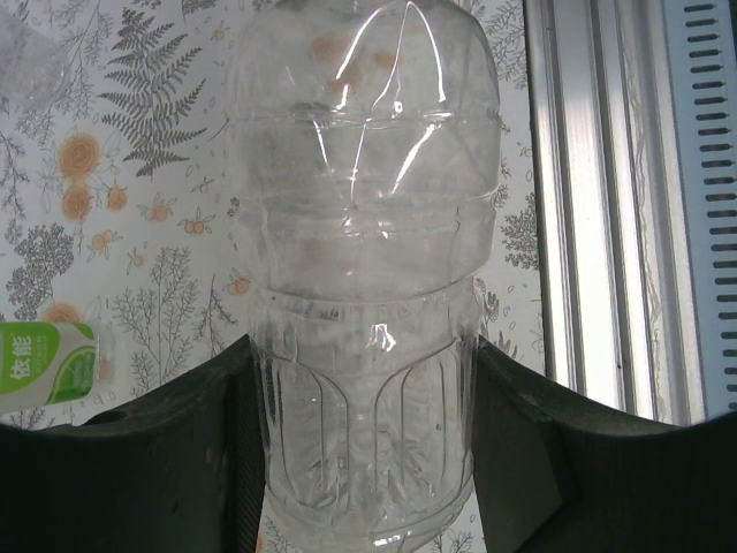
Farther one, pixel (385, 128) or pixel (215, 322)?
pixel (215, 322)
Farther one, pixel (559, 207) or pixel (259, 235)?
pixel (559, 207)
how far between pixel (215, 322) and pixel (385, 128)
29.1 centimetres
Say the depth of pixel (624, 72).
31.1 centimetres
